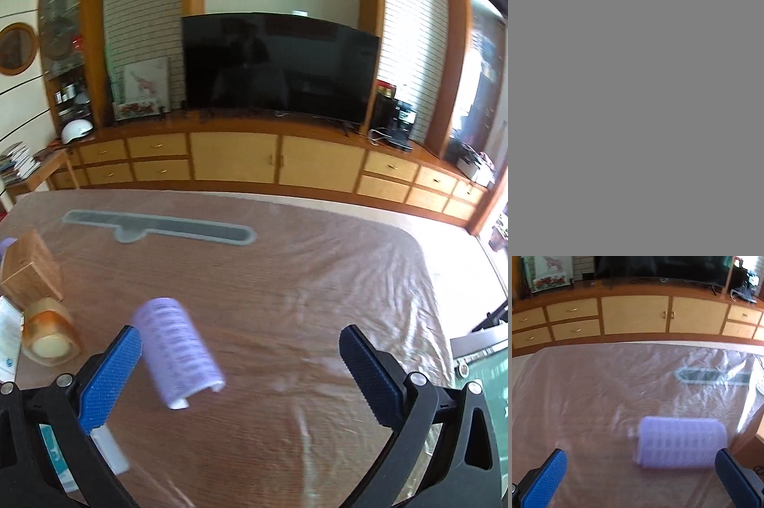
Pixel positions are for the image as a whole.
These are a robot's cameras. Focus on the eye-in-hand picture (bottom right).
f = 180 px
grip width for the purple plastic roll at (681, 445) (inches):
1.6
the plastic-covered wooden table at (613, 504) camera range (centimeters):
12.5
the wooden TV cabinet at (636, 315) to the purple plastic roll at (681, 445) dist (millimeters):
1462
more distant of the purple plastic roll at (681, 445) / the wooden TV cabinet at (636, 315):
wooden TV cabinet
